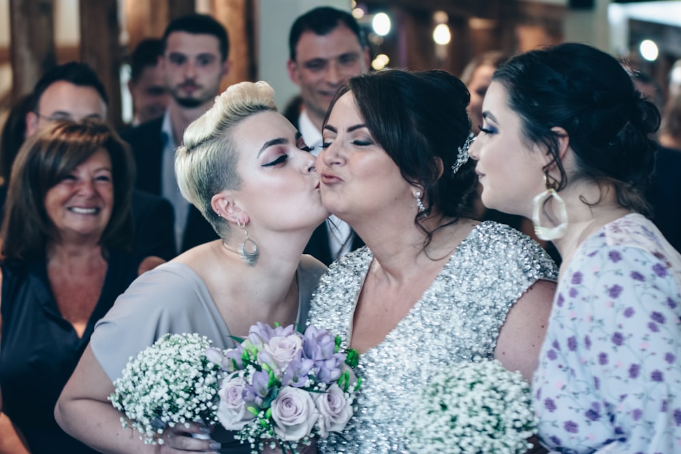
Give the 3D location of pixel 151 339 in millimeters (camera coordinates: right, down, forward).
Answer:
(-542, 324, 2488)

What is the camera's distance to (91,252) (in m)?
3.43

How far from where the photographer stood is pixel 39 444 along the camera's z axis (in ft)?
9.89

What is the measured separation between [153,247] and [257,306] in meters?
1.26

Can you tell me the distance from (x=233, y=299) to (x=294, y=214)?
1.14 feet

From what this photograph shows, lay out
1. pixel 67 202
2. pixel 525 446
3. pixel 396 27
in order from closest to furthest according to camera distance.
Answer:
1. pixel 525 446
2. pixel 67 202
3. pixel 396 27

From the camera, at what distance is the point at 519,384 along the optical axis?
197 cm

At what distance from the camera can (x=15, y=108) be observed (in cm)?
438

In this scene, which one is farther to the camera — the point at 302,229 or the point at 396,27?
the point at 396,27

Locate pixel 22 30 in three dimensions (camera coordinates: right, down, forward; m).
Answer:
(-1.85, -1.14, 5.04)

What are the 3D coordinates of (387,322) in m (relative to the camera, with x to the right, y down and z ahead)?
(0.14, 0.27, 2.48)

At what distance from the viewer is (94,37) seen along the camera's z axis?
5.70 meters

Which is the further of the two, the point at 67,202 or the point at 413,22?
the point at 413,22

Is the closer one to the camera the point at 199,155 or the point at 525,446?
the point at 525,446

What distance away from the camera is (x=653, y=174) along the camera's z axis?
91.9 inches

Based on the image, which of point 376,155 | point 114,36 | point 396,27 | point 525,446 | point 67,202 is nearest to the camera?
point 525,446

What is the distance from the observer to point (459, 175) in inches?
101

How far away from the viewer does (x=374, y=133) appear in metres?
2.40

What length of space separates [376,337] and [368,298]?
179mm

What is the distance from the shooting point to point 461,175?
2.56 meters

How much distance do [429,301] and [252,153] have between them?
71 centimetres

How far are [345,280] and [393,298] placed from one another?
0.20 metres

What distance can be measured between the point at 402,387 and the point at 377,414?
102 millimetres
